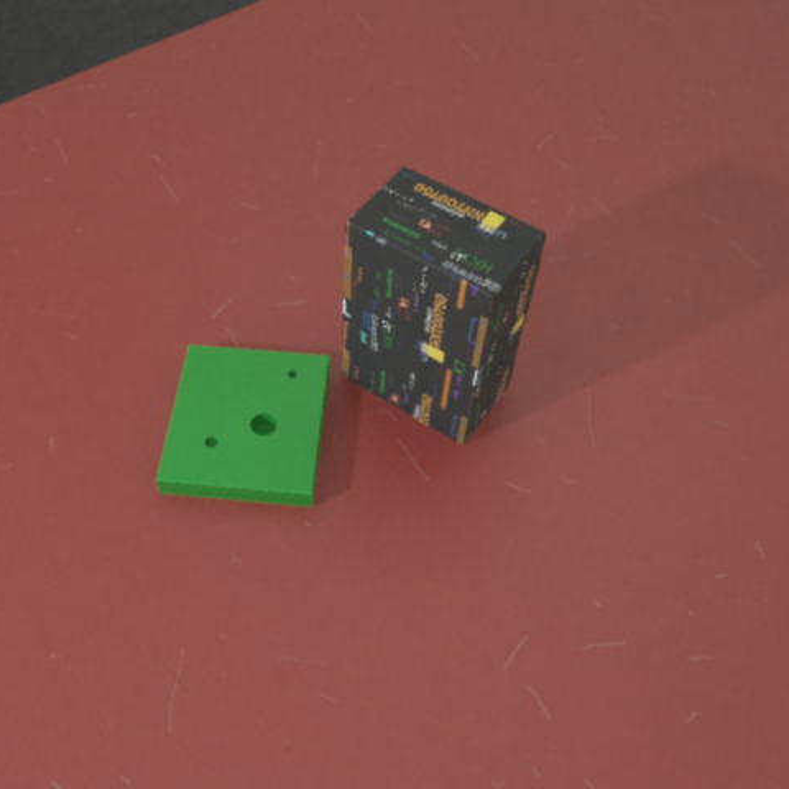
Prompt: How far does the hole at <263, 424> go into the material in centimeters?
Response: 0.7

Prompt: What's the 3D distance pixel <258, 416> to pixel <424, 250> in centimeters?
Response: 9.9

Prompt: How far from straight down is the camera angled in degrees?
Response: 36

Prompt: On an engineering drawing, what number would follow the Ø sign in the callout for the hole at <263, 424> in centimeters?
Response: 1.1

